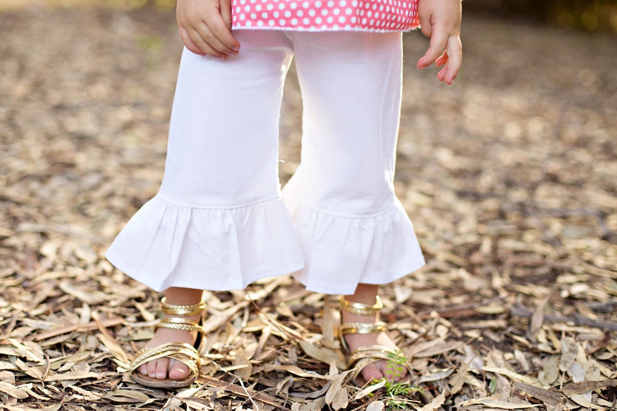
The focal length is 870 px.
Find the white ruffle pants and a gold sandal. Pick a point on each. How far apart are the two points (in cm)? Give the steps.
White ruffle pants: pixel (242, 171), depth ≈ 91.0 cm
Gold sandal: pixel (173, 348), depth ≈ 94.6 cm
Gap across the image ≈ 20.7 cm
Depth gap = 94.6 − 91.0 = 3.6 cm
Distance = √(gap across the image² + depth gap²) = √(20.7² + 3.6²) = 21.0 cm
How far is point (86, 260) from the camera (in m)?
1.196
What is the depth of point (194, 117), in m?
0.893
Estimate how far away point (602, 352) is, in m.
1.047
